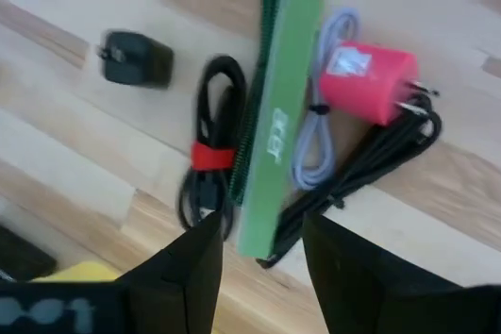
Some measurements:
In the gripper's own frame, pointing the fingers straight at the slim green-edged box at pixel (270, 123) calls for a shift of 0.3 cm right and 3.1 cm up.
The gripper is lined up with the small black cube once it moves 7.4 cm left and 5.9 cm up.
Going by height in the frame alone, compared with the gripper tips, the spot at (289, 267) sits lower.
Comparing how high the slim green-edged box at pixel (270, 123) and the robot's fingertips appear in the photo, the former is higher.
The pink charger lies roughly 10.2 cm from the fingertips.
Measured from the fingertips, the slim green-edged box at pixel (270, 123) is 4.5 cm away.
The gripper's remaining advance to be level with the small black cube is 10.4 cm.
